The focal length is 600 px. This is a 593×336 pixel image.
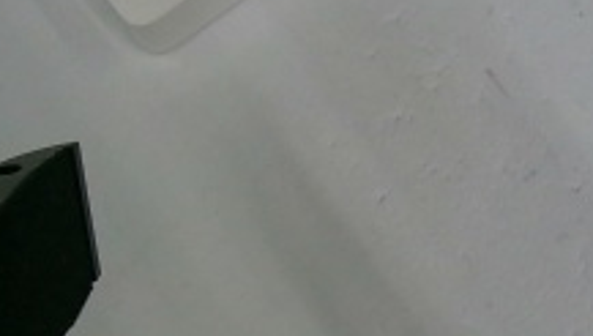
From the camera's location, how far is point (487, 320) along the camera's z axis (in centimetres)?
22.3

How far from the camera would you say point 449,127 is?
0.236m

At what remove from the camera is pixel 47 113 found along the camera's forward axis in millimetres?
237

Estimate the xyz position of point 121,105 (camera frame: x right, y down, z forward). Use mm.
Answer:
(-69, -25, 237)

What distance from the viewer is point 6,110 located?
23.7cm

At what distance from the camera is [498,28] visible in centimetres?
24.2

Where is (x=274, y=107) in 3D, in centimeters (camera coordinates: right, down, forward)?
(-0.8, -2.4, 23.7)

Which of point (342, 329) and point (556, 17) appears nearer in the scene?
point (342, 329)

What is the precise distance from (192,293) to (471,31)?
15.3 cm

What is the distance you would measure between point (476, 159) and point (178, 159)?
0.385 ft

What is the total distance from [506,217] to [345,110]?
0.076 meters

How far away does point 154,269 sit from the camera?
0.744ft

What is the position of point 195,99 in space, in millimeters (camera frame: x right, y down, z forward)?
(-40, -27, 238)

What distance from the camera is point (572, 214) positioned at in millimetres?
229

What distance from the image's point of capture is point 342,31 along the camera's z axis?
0.796 feet

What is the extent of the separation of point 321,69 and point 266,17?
31 mm

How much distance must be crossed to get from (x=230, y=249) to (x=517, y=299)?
4.37 inches

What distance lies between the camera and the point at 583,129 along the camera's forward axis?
0.235 metres

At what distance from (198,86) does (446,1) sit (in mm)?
108
